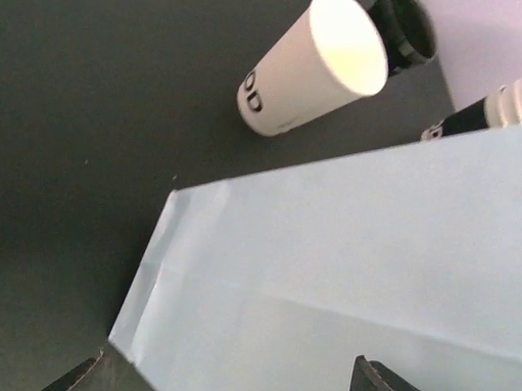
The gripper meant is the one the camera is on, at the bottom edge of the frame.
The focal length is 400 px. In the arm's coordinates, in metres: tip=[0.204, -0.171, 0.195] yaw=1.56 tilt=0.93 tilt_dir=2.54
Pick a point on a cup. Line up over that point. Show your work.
Cup: at (327, 64)
Going straight down, the gripper lands at: (50, 363)
Offset right in the image ≈ 0.137 m
Offset up in the image ≈ 0.208 m
Image right, in the arm's axes = (cos(yaw), sin(yaw)) = (cos(1.56), sin(1.56)) = (0.011, 1.000)
Image up, in the arm's axes = (-sin(yaw), cos(yaw)) = (-1.000, 0.011)
Move = offset right × image right + offset up × image up = 0.137 × (0.011, 1.000) + 0.208 × (-1.000, 0.011) = (-0.206, 0.139) m
Goal = tip + move = (0.204, -0.171) + (-0.206, 0.139) = (-0.002, -0.032) m
Length of the move = √((-0.206)² + 0.139²) = 0.249 m
Lined up already (within 0.02 m)? 0.249 ≥ 0.02, so no
